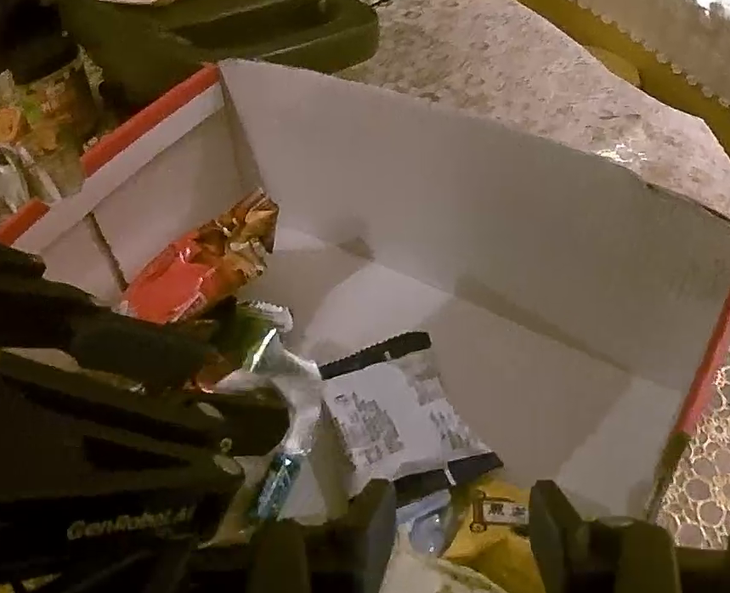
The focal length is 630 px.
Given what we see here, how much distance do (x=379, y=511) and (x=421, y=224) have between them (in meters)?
0.213

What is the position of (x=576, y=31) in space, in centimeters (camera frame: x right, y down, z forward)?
(37.8, -50.7, 106.9)

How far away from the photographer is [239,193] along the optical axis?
369 mm

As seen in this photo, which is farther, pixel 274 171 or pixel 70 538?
pixel 274 171

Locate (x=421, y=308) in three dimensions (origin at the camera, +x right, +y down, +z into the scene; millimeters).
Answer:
(29, 6, 326)

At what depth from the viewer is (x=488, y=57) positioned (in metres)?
0.512

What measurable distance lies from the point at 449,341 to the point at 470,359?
0.047 feet

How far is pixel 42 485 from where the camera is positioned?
8.6 cm

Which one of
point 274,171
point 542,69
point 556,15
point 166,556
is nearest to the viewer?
point 166,556

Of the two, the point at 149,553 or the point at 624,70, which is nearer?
the point at 149,553

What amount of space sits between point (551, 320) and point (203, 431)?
20.2 cm

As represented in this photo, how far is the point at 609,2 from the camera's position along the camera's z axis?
97.1 centimetres

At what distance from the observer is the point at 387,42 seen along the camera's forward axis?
0.548 metres

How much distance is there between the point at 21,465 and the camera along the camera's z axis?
8.8cm

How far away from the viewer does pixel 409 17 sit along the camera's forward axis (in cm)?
58.5

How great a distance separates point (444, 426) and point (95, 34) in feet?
1.221

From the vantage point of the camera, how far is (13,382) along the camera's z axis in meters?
0.106

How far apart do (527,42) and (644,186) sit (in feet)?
1.215

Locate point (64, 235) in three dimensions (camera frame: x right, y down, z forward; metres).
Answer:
(-0.145, -0.031, 0.278)

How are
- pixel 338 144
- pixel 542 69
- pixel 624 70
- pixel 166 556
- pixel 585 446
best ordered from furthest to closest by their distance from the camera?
pixel 624 70, pixel 542 69, pixel 338 144, pixel 585 446, pixel 166 556

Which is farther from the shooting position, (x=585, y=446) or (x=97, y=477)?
(x=585, y=446)

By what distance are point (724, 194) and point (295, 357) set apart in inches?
11.59

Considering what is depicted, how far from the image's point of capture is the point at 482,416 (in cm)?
27.9
